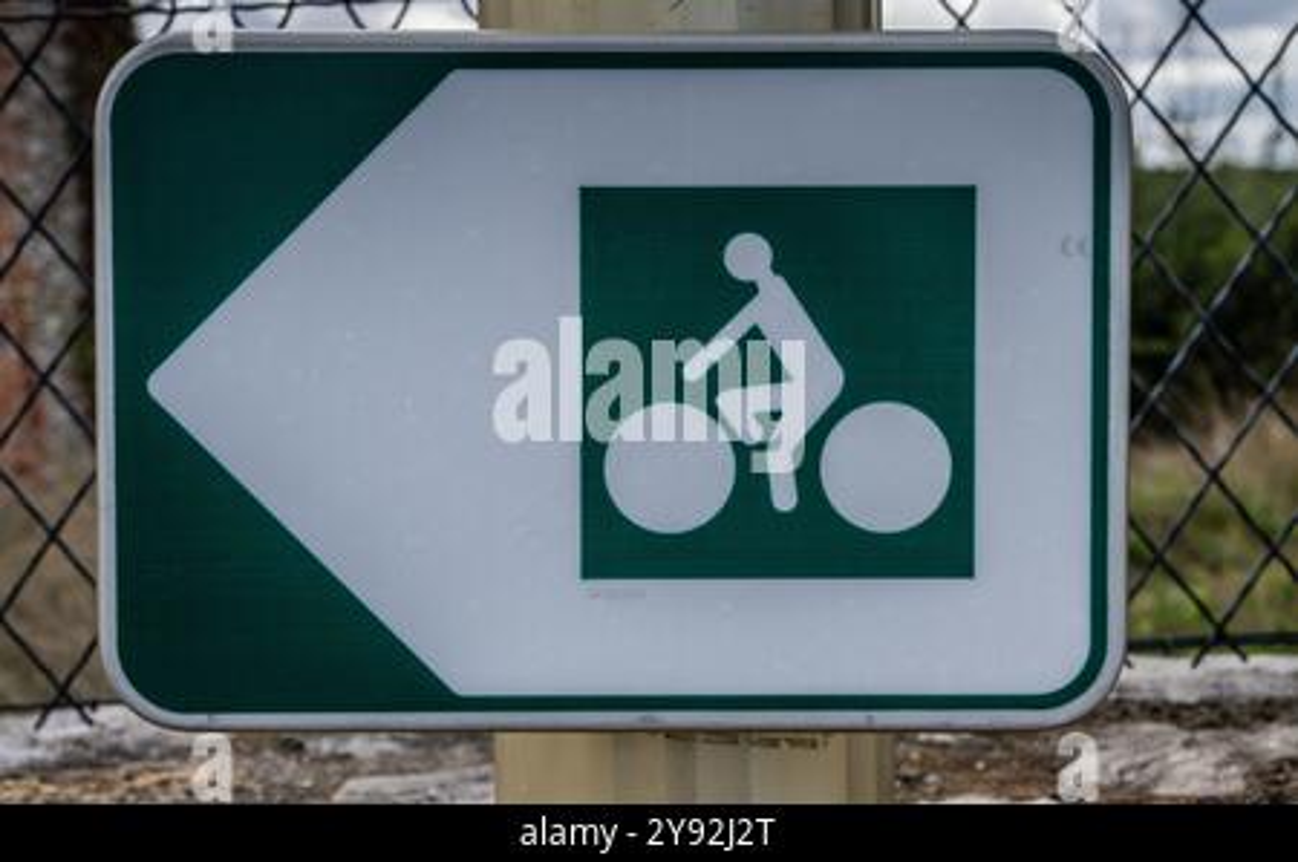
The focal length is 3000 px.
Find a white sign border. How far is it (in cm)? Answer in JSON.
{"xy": [667, 50], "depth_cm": 86.8}
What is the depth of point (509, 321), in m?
0.877
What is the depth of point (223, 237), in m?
0.880
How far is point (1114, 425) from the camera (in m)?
0.875
